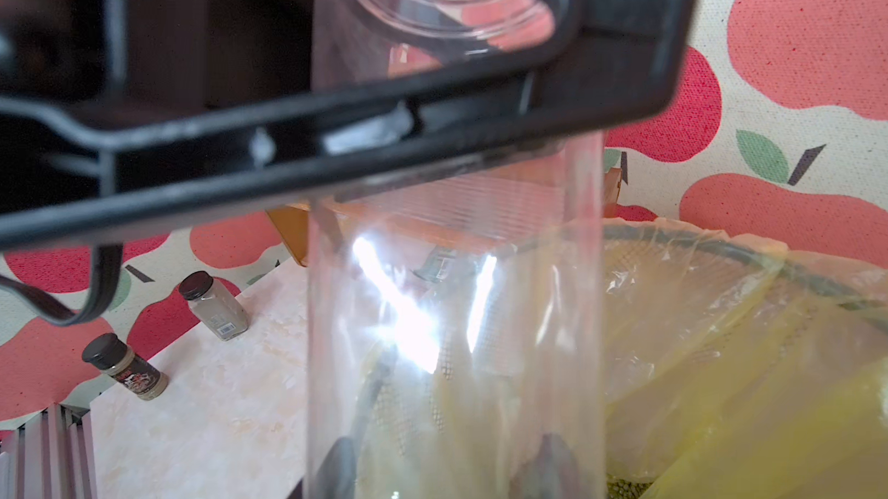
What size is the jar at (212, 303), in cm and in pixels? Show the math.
Physical span ≈ 11.2 cm
Edge pixels: (186, 277), (242, 332)
Span in the image = √((242 − 186)² + (332 − 277)²) = 78 px
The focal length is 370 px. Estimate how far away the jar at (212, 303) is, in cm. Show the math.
Depth = focal length × physical span ÷ span in the image = 370 × 11.2 ÷ 78 = 53.1 cm
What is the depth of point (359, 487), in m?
0.049
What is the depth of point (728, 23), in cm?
35.1
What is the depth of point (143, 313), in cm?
61.7
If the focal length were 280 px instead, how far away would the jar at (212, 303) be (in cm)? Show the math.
Depth = focal length × physical span ÷ span in the image = 280 × 11.2 ÷ 78 = 40.2 cm
